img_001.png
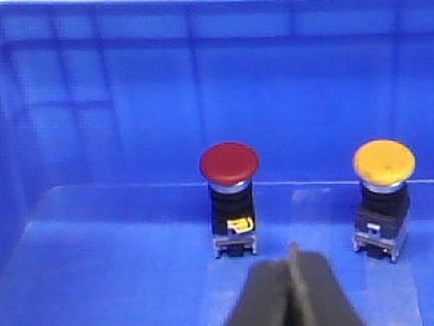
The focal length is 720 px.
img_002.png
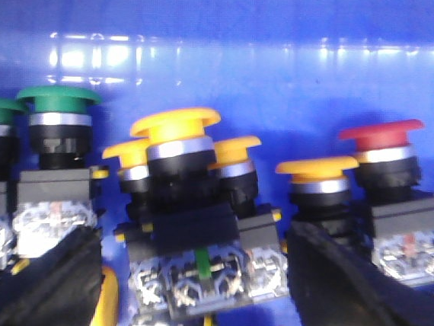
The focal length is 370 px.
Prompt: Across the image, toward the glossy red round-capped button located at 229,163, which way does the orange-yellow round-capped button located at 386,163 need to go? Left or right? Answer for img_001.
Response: Left

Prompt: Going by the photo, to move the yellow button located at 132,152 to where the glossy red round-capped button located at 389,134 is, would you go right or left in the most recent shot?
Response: Right

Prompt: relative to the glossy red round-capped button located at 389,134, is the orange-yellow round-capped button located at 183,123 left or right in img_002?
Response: Left

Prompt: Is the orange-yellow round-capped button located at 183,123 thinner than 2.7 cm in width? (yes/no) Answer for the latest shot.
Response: Yes

